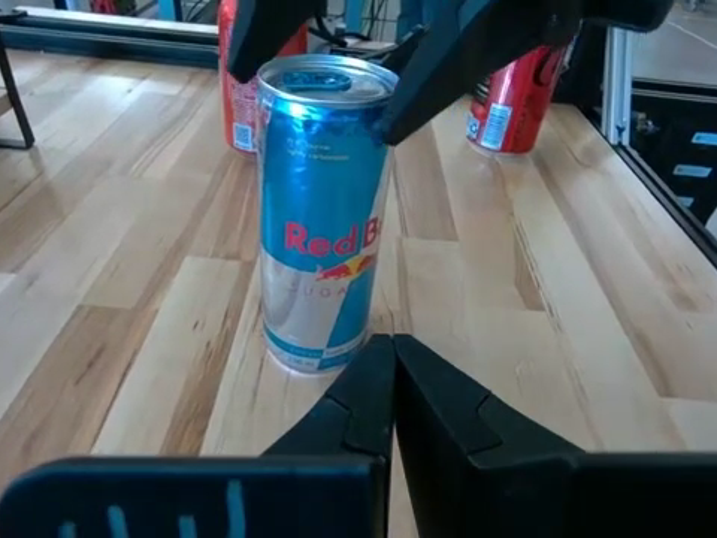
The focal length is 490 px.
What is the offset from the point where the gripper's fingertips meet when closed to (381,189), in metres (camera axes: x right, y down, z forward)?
(0.001, -0.051, 0.077)

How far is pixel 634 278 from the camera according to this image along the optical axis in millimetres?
326

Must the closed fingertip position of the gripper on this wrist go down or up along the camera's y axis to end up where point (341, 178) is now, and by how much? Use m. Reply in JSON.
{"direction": "up", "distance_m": 0.052}

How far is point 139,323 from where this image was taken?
9.95 inches

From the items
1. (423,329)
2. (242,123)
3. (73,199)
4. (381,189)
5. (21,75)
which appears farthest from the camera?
(21,75)

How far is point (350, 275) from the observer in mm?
201

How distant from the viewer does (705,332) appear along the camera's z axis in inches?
11.47

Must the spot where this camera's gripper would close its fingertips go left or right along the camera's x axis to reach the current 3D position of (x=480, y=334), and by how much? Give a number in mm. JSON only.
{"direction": "right", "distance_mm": 60}

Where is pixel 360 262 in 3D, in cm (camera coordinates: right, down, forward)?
(0.1, -0.3, 20.0)

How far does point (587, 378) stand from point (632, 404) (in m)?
0.02

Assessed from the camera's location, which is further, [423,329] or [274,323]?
[423,329]

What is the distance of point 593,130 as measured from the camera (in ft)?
1.73

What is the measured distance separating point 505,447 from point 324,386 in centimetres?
18.2

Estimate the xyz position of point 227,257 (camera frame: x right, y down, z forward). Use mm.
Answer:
(-82, -7, 302)

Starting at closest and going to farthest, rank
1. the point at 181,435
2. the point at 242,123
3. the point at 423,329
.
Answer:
the point at 181,435
the point at 423,329
the point at 242,123

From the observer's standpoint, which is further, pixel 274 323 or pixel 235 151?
pixel 235 151

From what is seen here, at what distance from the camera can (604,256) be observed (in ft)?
1.12

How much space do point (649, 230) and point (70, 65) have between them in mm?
609

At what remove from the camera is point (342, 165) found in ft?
0.55

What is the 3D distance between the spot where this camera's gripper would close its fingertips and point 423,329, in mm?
164

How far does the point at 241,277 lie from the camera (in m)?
0.29

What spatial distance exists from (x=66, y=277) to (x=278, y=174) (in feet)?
0.58

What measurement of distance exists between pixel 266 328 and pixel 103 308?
0.321 feet

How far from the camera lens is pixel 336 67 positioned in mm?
184

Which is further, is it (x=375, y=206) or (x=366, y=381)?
(x=375, y=206)

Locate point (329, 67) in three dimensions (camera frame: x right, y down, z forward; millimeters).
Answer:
(-11, -76, 183)

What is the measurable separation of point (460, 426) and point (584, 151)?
0.49 meters
